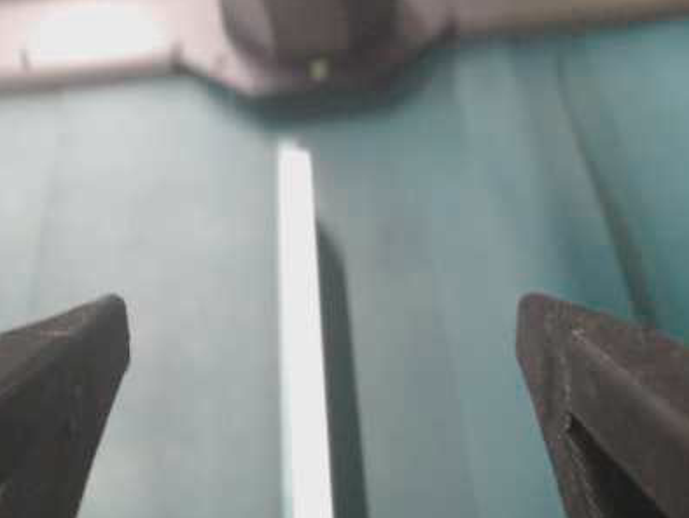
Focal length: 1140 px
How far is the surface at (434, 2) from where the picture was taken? 83.9 centimeters from the camera.
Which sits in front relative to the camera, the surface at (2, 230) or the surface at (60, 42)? Looks like the surface at (2, 230).
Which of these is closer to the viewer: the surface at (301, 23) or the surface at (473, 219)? That would be the surface at (473, 219).
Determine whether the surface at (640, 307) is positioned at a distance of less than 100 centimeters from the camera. yep
